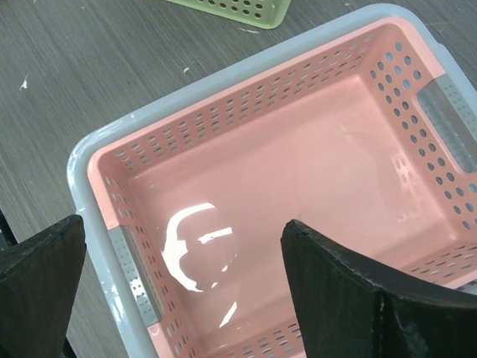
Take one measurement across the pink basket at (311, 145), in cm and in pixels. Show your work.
True size ≈ 28.8 cm
Opposite edges: (131, 286), (448, 138)
Size in pixels = √((448 - 131)² + (286 - 138)²) = 350 px
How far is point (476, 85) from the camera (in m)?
0.409
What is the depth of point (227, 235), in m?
0.375
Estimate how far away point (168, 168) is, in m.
0.383
